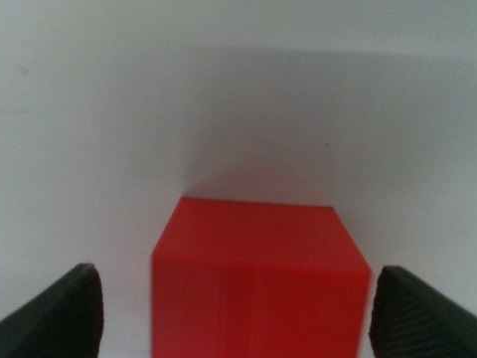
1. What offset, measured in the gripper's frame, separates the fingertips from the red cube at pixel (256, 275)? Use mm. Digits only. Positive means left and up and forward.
-5, 8, -2
